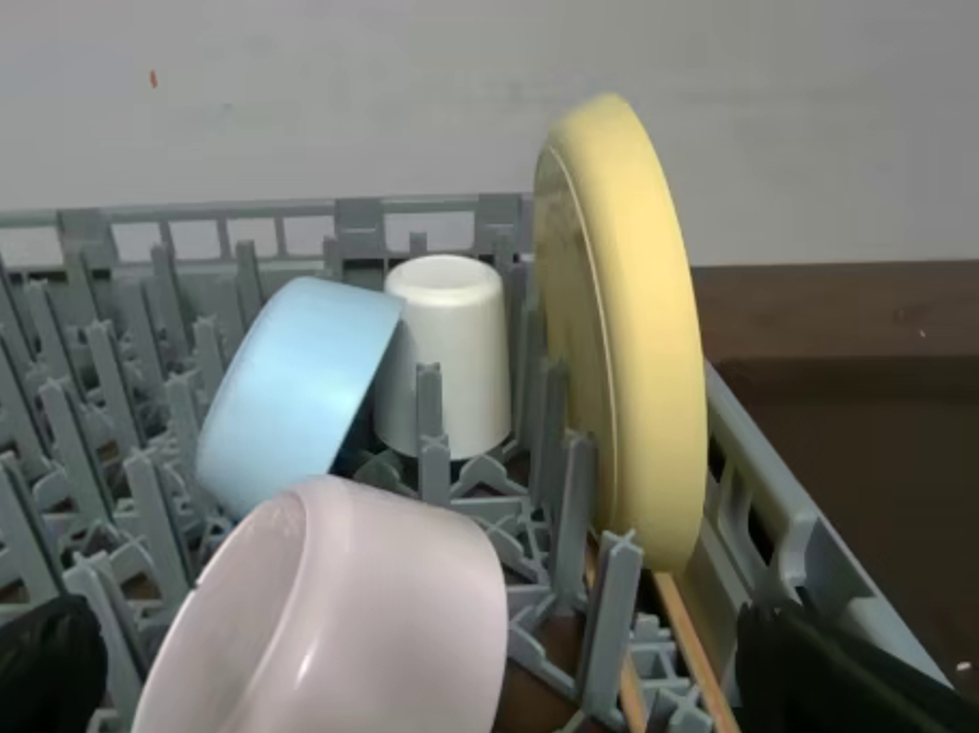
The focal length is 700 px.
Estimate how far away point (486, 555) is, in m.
0.185
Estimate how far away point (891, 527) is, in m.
0.334
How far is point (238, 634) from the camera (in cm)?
17.5
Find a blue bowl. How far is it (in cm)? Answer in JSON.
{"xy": [296, 380], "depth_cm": 25.4}
